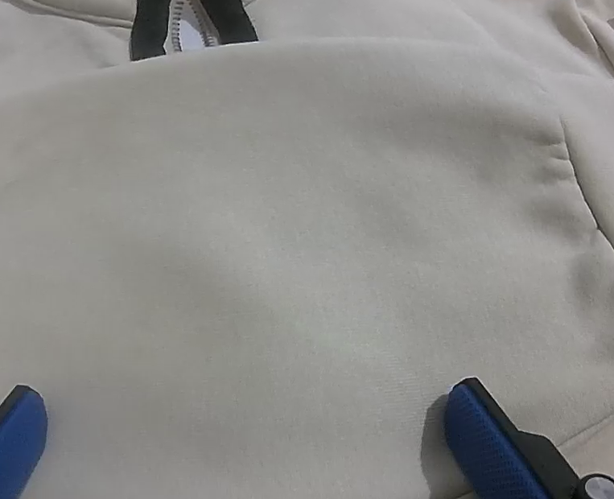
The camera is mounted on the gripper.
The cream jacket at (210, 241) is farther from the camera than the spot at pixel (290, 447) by 23 mm.
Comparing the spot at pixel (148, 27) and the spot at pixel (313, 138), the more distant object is the spot at pixel (148, 27).
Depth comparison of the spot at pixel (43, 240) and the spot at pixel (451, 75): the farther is the spot at pixel (451, 75).
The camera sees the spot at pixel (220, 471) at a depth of 103 mm.
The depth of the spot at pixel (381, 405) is 113 mm.
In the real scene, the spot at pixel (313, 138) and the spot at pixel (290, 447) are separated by 87 mm, point to point.
